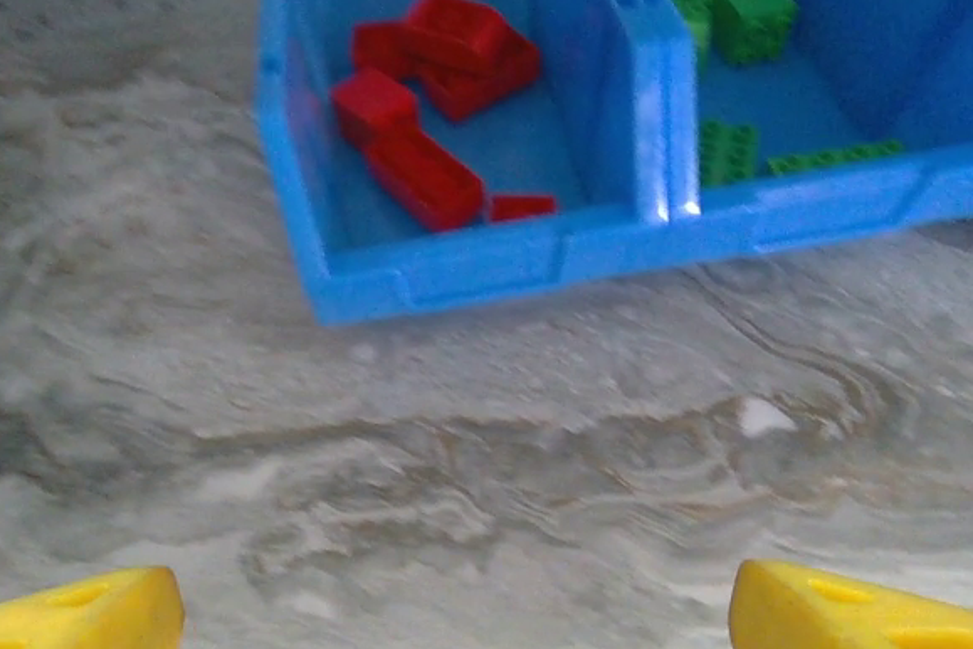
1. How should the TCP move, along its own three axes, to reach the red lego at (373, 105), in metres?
I'd say 0.043m left, 0.040m up and 0.312m forward.
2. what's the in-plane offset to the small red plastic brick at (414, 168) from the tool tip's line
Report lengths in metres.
The offset is 0.020m left and 0.010m up.
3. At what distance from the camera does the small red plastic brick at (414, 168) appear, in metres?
Its depth is about 0.345m.
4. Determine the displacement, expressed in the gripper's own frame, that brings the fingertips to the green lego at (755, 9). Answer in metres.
Move 0.170m right, 0.088m up and 0.348m forward.
